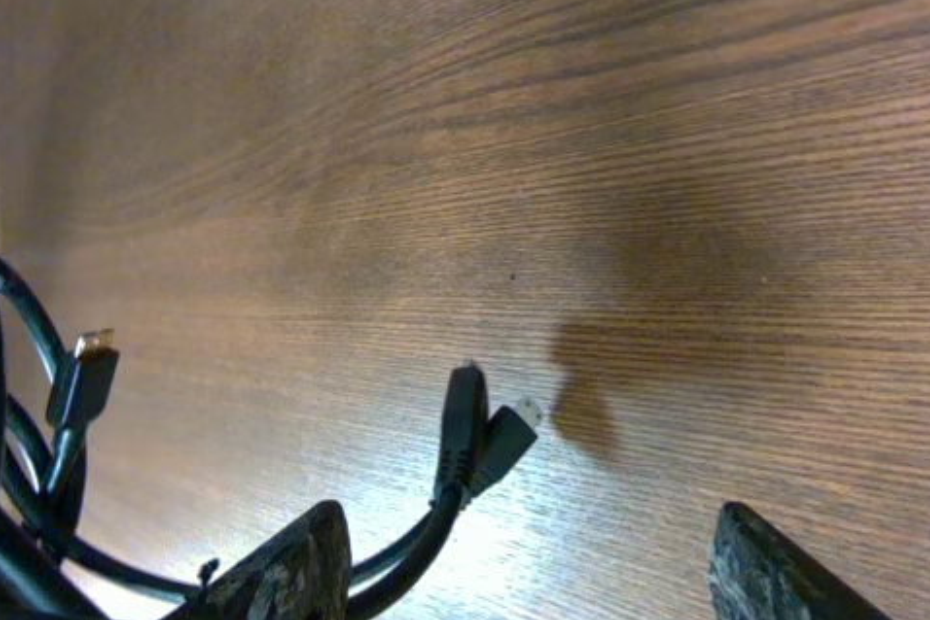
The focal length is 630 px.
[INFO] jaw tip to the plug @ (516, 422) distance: 0.109 metres
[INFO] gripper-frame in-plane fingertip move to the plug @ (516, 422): left 0.005 metres, then down 0.045 metres
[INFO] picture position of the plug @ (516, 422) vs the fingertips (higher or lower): higher
